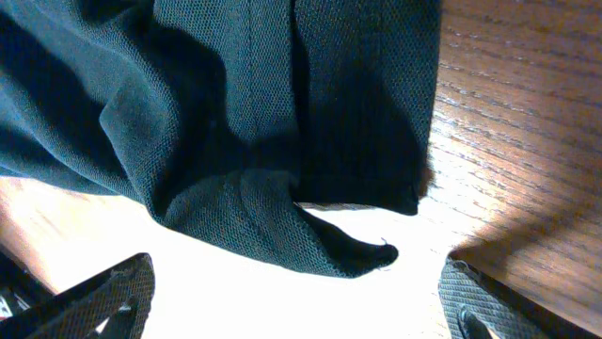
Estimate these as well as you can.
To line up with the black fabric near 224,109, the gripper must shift left.
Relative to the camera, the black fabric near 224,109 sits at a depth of 104 mm.
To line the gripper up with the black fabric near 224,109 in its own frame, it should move 25 mm to the left and 46 mm up.
